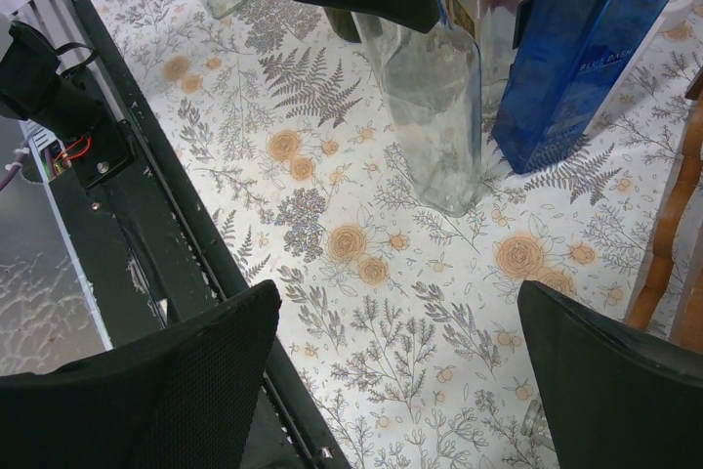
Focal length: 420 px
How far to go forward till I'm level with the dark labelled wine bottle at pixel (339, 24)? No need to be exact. About 433 millimeters
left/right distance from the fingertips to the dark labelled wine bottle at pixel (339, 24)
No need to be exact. 75 millimeters to the left
